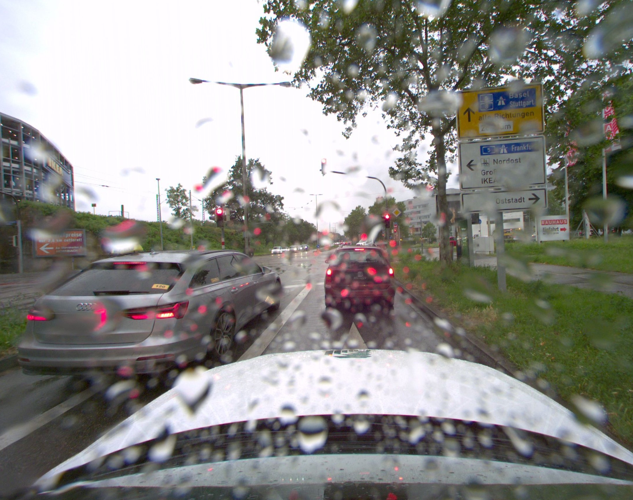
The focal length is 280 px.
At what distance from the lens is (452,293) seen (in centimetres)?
652

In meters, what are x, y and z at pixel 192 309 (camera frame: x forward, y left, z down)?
(3.34, 1.36, 0.65)

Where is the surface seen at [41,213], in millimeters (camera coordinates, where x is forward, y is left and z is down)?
(31624, 27674, -3700)

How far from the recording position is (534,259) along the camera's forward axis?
44.6 ft

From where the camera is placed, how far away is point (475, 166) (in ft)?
20.9

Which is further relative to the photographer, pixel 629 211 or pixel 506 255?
pixel 629 211

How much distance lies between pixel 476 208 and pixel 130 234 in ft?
129

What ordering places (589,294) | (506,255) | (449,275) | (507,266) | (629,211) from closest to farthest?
(589,294) → (449,275) → (507,266) → (506,255) → (629,211)

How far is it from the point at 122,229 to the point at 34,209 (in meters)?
7.66

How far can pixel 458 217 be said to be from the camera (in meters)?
6.64

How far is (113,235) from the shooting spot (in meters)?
34.7

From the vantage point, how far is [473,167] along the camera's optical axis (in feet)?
20.9

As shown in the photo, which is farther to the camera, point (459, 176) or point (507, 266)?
point (507, 266)

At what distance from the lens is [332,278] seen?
20.5 feet

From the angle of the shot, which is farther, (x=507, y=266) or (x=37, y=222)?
(x=37, y=222)

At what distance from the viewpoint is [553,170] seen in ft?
19.1

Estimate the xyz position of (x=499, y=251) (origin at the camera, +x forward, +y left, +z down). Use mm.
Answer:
(20787, -14365, 130)

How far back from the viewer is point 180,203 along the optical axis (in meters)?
47.7

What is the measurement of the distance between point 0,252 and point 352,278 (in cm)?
3927

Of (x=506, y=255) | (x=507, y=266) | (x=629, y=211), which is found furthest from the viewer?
(x=629, y=211)

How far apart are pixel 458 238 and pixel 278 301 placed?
4.66 m

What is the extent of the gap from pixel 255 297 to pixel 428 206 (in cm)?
468

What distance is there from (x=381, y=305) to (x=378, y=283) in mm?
465
